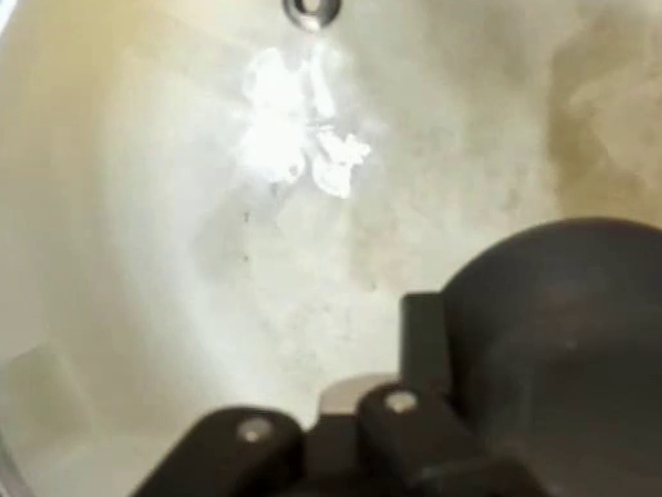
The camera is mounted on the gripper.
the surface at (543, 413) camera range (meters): 0.147
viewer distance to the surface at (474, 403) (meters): 0.150
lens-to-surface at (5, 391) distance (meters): 0.229
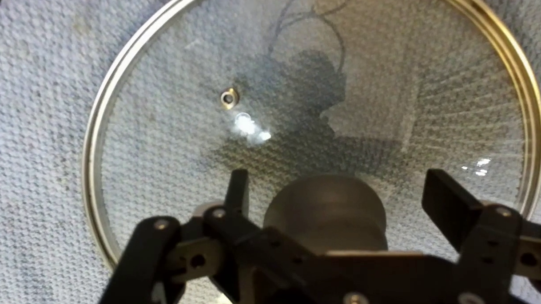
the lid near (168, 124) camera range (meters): 0.184
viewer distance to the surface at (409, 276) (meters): 0.087
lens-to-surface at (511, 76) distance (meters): 0.164
